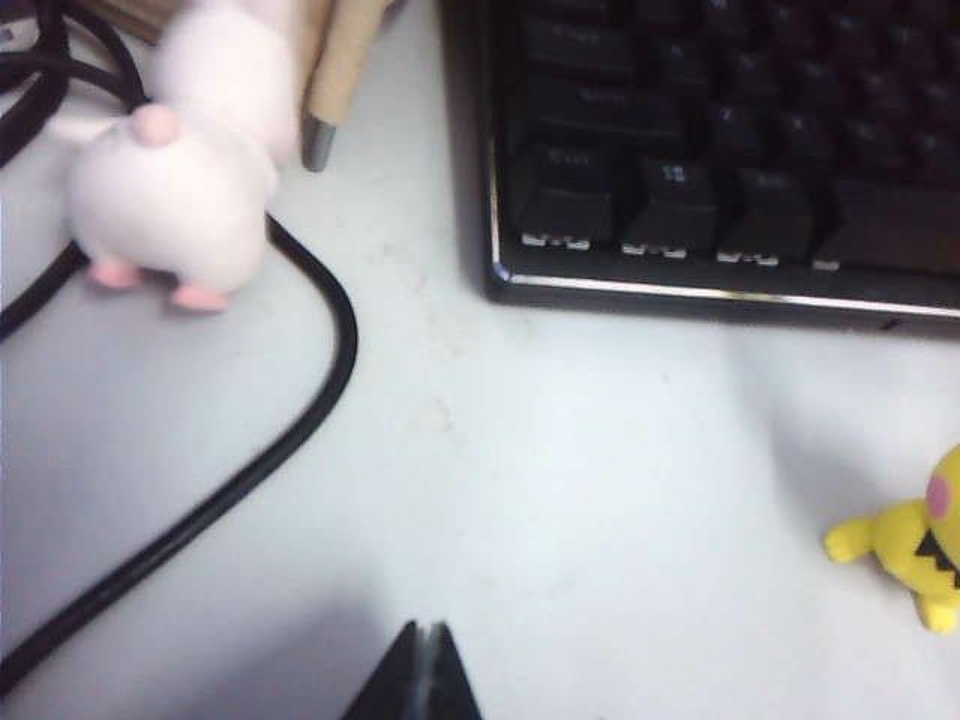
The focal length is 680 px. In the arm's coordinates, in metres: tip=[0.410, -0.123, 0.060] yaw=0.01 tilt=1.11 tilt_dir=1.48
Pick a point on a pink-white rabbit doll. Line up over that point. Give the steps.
Pink-white rabbit doll: pixel (180, 167)
Spot straight below the gripper: (400, 671)
Error right in the picture ≈ -0.050 m
Error up in the picture ≈ 0.072 m
Picture right, in the arm's axes = (cos(yaw), sin(yaw)) = (cos(0.01), sin(0.01)) = (1.000, 0.010)
Picture up, in the arm's axes = (-sin(yaw), cos(yaw)) = (-0.010, 1.000)
Move = error right × picture right + error up × picture up = -0.050 × (1.000, 0.010) + 0.072 × (-0.010, 1.000) = (-0.051, 0.071) m
Goal = tip + move = (0.410, -0.123) + (-0.051, 0.071) = (0.359, -0.052) m
Length of the move = √((-0.051)² + 0.071²) = 0.087 m
Already lined up (within 0.02 m)? 0.087 ≥ 0.02, so no
